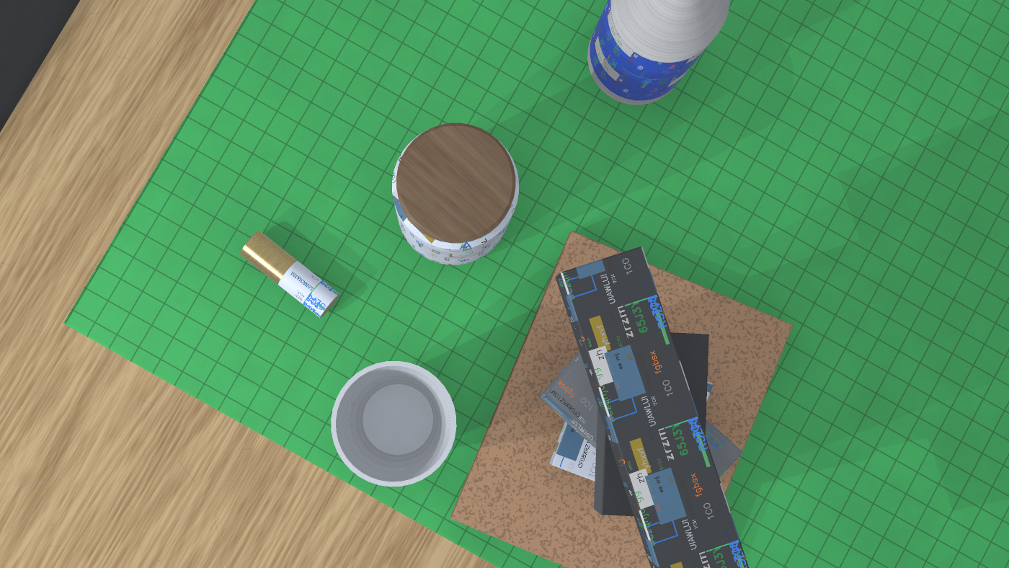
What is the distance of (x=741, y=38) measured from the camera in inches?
37.72

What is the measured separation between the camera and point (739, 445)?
91.6 centimetres

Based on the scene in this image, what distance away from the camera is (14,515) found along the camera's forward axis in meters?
1.524

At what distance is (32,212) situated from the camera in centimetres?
154.9

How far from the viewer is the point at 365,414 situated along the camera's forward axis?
92.2 centimetres

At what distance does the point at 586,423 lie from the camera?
838 mm

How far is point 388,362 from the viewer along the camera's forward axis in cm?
83.4

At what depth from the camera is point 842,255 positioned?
951 millimetres

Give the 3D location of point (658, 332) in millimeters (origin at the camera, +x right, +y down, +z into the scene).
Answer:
(87, 28, 766)

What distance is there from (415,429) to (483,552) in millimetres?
96

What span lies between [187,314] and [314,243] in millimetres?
100

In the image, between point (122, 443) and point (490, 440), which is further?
point (122, 443)

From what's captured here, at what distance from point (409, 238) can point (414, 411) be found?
121mm

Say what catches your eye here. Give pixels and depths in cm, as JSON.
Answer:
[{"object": "cup", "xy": [393, 424], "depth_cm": 92.2}]

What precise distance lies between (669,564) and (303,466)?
2.793 feet

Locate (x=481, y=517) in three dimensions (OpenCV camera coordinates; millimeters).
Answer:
(-16, 156, 904)

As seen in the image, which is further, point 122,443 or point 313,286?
point 122,443

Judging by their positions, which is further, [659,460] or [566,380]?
[566,380]
